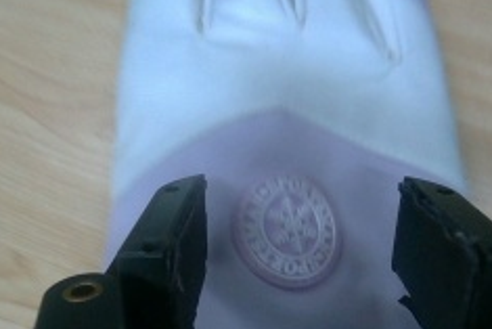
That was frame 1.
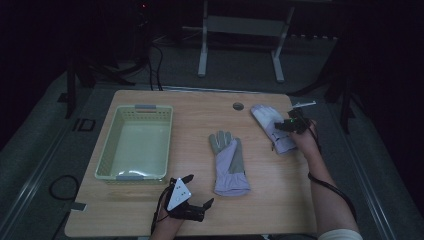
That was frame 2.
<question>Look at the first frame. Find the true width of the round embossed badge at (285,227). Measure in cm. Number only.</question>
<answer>2.2</answer>
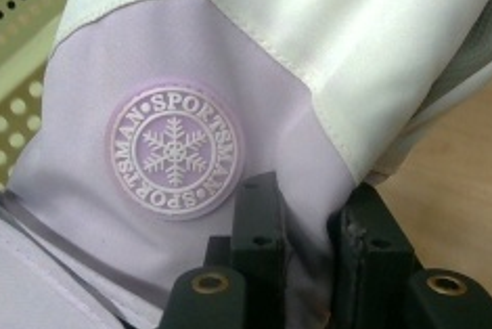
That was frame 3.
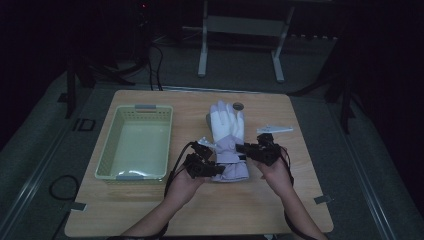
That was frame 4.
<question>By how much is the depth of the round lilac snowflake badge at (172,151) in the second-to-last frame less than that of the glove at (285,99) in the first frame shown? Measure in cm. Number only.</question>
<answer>3.0</answer>
